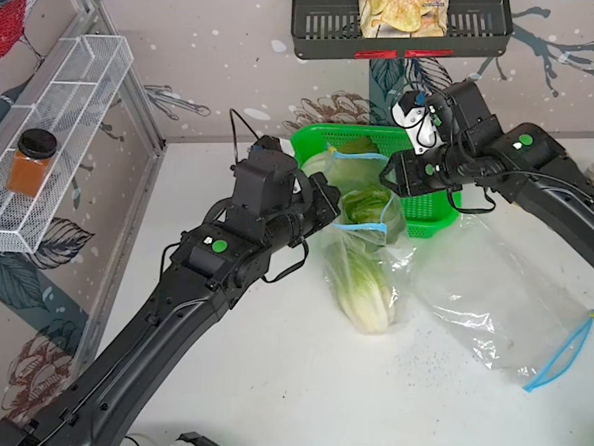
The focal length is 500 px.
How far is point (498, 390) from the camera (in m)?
0.846
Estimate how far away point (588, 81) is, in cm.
119.0
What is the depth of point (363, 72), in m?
1.165
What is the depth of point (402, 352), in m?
0.892
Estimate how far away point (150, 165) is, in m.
1.255
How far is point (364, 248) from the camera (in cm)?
78.3
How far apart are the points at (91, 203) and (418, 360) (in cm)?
71.9
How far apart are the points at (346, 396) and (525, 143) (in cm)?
54.2
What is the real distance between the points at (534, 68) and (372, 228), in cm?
67.8
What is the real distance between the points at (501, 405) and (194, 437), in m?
0.487
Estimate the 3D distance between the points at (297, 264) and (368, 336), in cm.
34.0
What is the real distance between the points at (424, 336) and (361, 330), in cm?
11.8
